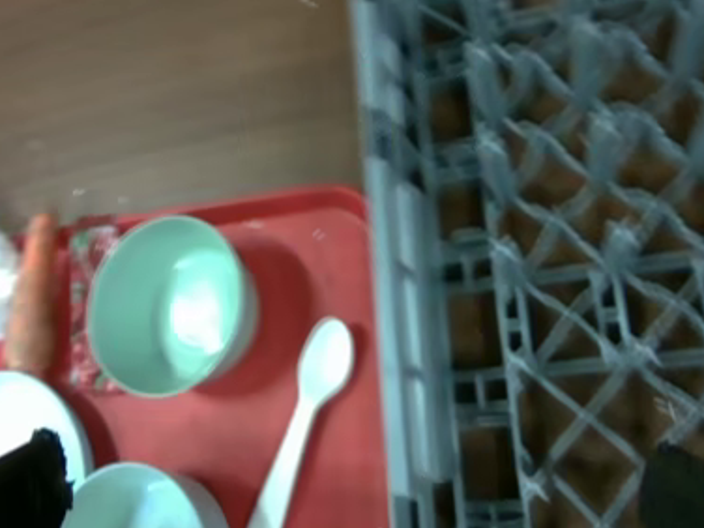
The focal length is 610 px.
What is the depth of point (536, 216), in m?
0.361
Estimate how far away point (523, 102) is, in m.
0.378
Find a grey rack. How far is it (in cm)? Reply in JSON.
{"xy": [660, 83], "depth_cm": 35.6}
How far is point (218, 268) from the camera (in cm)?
43.2
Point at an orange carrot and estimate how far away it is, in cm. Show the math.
Pixel: (30, 319)
Edge pixels: (26, 371), (49, 214)
Apparent size = √((49 − 26)² + (371 − 214)²) = 159 px
Real size ≈ 12.0 cm
Depth = focal length × real size ÷ apparent size = 610 × 12.0 ÷ 159 = 46.0 cm
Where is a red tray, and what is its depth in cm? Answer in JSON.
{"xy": [205, 435], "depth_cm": 41.1}
